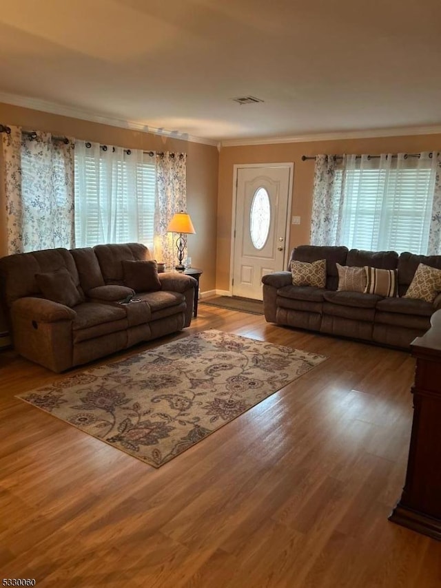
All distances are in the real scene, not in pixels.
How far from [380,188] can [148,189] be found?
2993mm

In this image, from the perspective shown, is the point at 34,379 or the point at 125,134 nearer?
the point at 34,379

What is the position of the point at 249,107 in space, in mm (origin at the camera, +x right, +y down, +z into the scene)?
(285, -1860, 4457)

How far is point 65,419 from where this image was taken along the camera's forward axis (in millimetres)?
3074

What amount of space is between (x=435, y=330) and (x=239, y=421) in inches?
58.6

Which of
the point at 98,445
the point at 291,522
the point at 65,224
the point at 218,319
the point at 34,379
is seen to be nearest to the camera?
the point at 291,522

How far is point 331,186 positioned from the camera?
5984 millimetres

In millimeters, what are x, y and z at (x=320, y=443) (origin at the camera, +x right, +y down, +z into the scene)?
(652, 974, 2902)

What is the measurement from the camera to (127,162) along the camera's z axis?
554cm

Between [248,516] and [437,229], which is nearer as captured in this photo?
[248,516]

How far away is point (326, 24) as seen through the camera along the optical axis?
94.1 inches

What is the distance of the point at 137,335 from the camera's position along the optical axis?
4.52 meters

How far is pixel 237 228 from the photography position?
23.3 feet

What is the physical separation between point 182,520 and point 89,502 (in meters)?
0.49

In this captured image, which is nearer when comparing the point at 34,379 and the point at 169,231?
the point at 34,379

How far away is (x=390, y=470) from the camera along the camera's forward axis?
262cm

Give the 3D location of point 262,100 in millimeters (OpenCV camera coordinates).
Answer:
(390, -1787, 4113)

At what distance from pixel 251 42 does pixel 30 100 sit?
2753mm

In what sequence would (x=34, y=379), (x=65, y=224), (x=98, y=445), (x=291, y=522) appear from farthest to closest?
(x=65, y=224) > (x=34, y=379) > (x=98, y=445) > (x=291, y=522)

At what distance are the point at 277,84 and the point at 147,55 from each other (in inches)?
43.8

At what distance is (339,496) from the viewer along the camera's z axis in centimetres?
238

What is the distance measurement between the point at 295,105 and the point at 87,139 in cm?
238

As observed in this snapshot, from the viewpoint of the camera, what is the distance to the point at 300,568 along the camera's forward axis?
6.21 ft
